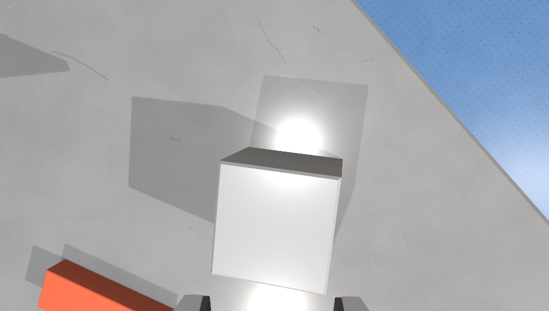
gap between jaw tips and the block at (89,292) (cm)? The straight-line distance between the gripper tips and the block at (89,292) is 17.6 centimetres.
How far should you strafe to line up with the spot at (29,20) (cm)? The left-right offset of the spot at (29,20) with respect to the end effector is 14.2 centimetres left.
Give the horizontal offset in the image from the fingertips to the spot at (87,206). Give it in cm. For the fingers to line up with the spot at (87,206), the hand should shift 11.3 centimetres left.
Needed: the hand-frame displacement taking the fingertips to the spot at (130,81). Give it in cm. To land the fingertips on the spot at (130,81), translate the gripper 8.1 centimetres left, 0.5 centimetres up and 14.8 centimetres forward.
